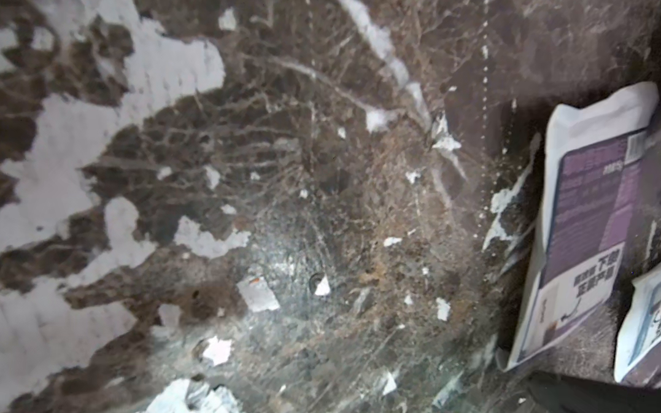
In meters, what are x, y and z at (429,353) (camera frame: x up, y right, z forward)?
(-0.057, 0.040, 0.168)

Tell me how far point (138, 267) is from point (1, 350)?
0.104 feet

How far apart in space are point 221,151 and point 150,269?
0.104 feet

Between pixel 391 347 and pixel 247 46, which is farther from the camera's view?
pixel 391 347

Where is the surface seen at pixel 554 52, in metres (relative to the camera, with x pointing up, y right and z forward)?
(0.051, 0.081, 0.161)

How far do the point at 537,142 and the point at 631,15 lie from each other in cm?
6.4

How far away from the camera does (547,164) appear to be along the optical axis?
0.168m

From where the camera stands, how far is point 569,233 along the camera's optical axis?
0.192m

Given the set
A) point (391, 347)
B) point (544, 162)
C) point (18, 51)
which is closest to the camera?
point (18, 51)

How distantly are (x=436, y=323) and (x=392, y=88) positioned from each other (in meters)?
0.090

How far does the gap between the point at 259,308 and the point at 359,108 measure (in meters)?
0.060

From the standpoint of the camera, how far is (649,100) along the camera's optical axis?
0.209 m

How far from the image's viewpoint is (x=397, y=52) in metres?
0.122

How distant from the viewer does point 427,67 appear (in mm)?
129

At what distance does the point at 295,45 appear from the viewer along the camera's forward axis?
10.5cm

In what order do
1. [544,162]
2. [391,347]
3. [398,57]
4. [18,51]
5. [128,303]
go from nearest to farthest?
[18,51], [128,303], [398,57], [391,347], [544,162]

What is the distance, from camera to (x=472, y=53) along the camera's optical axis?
5.45 inches

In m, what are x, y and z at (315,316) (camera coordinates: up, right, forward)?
(-0.033, -0.005, 0.129)

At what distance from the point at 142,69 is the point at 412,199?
8.8 centimetres

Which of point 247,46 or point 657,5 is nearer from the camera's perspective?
point 247,46

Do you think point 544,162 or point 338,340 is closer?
point 338,340

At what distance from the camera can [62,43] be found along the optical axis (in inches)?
3.09

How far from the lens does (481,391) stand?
0.200 metres
